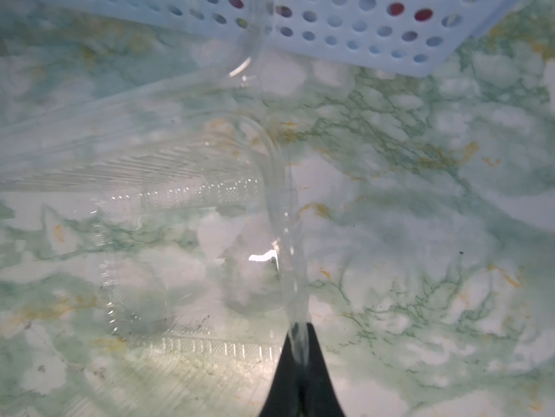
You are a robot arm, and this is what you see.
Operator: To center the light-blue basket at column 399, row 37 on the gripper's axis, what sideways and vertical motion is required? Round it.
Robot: 6 centimeters to the right, 11 centimeters up
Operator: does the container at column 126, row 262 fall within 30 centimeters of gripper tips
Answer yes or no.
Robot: Yes
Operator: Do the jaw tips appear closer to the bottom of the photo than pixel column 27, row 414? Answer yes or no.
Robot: No
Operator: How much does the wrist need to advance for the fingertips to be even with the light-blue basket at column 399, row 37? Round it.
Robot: 10 centimeters
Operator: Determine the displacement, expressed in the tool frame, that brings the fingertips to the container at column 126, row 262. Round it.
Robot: 12 centimeters to the left, 2 centimeters down, 7 centimeters forward
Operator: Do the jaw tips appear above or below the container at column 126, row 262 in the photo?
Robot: Below
